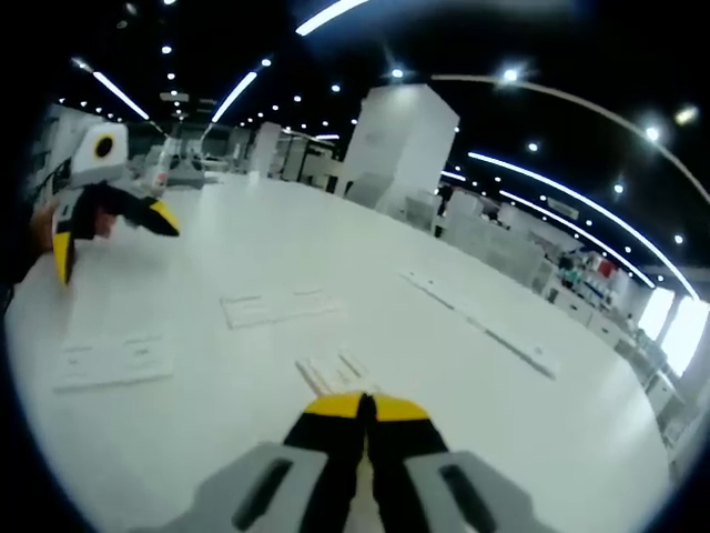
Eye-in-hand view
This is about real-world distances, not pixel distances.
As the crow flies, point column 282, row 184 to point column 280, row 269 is 106.9 cm.
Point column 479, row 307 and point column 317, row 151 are 568.0 cm apart.
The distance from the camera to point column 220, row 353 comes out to 11.2 cm.
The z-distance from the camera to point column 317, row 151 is 487.4 cm.
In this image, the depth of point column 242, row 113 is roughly 407.6 cm.
